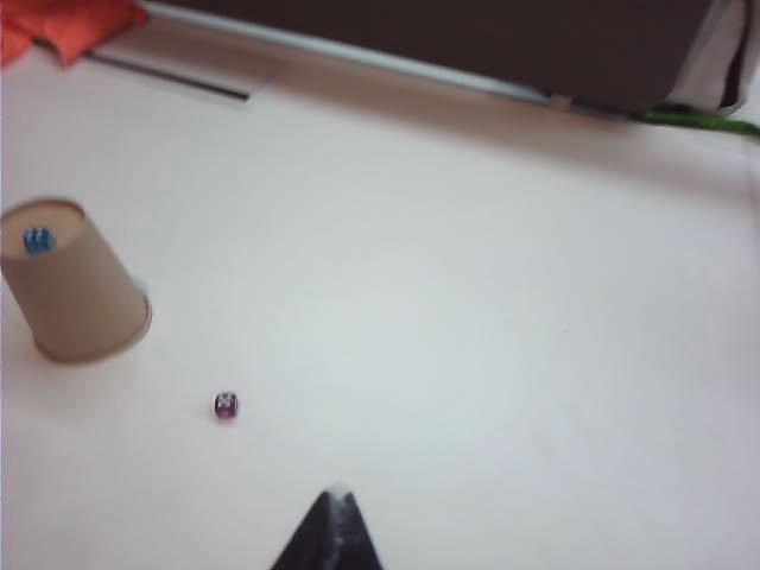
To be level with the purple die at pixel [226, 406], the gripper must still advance 18 centimetres.
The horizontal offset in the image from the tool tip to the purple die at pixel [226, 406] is 9 centimetres left.
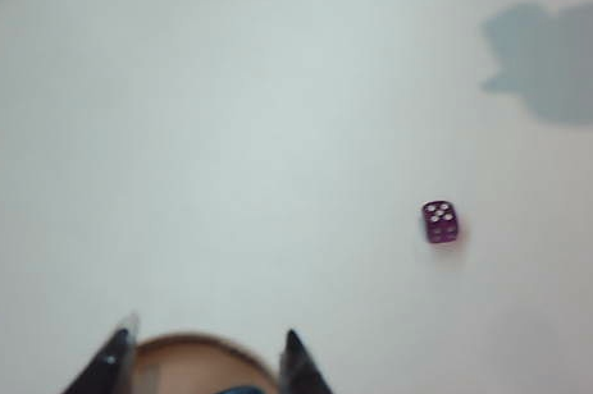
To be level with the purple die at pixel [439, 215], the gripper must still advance 11 centimetres.
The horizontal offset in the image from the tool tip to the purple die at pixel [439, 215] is 8 centimetres right.
